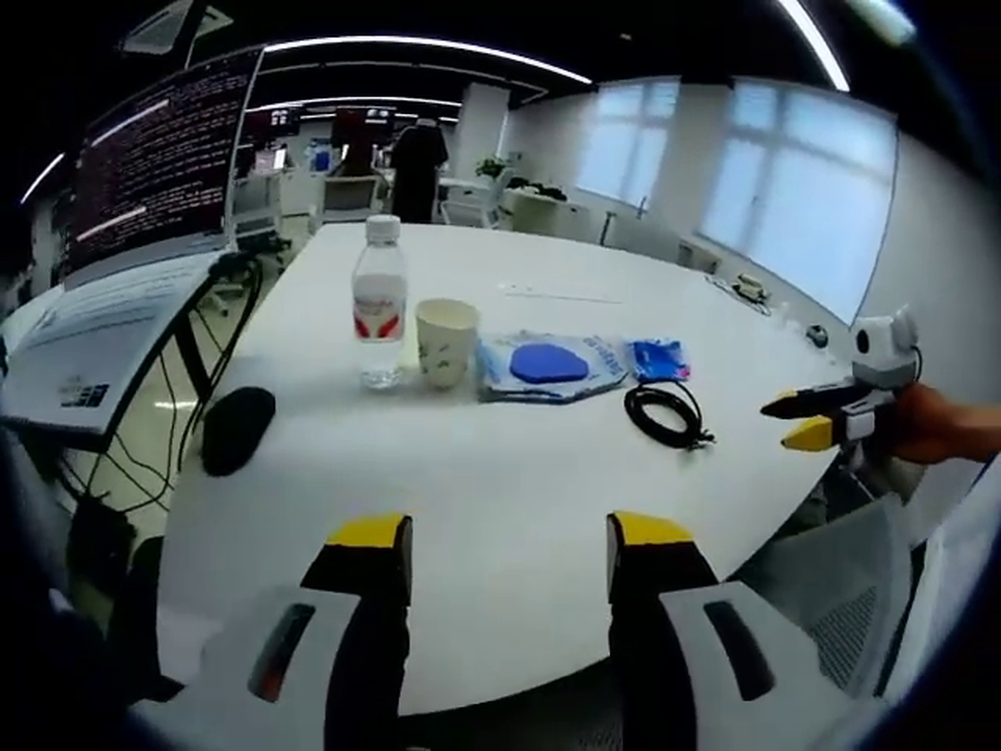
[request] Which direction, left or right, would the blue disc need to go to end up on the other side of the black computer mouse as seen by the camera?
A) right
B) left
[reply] B)
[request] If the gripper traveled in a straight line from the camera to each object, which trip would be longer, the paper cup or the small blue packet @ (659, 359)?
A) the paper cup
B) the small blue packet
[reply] B)
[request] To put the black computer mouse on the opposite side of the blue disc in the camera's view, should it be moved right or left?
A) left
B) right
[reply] B)
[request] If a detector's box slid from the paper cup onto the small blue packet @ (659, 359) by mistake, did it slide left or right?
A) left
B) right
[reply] B)
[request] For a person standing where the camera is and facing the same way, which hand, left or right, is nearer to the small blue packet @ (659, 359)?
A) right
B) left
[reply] A)
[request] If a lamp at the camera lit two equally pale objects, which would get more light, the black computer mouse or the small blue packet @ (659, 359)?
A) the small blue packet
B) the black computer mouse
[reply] B)
